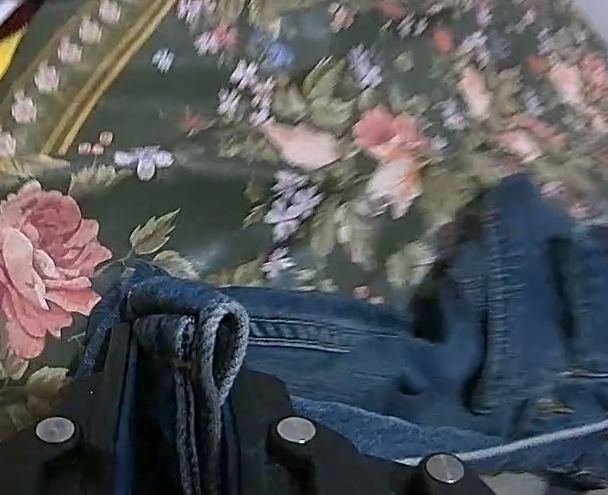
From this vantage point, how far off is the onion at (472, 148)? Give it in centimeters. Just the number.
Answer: Not in the image
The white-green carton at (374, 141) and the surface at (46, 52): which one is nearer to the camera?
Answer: Not found
Taking 40 centimetres as the threshold, is the floral bedspread at (251, 60) beyond it from the camera? True or false?
Answer: False
